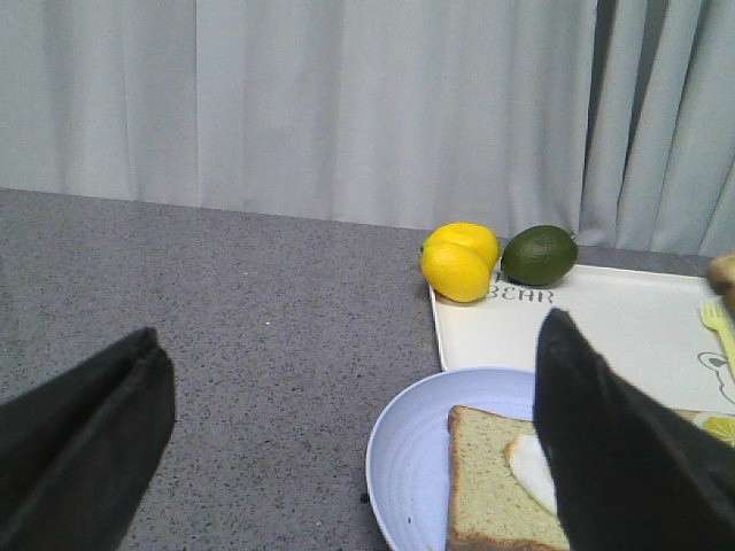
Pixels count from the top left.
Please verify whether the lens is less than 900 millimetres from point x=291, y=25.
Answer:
Yes
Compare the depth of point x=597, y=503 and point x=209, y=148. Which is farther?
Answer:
Point x=209, y=148
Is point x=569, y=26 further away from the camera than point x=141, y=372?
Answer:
Yes
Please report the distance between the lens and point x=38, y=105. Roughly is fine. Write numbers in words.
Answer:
Seven hundred twenty-five millimetres
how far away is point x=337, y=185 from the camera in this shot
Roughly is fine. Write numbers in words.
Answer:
Seven hundred sixty-six millimetres
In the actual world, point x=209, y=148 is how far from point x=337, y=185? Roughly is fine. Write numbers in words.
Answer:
One hundred seventy-three millimetres
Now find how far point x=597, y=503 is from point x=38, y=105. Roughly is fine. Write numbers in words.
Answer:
Eight hundred sixteen millimetres
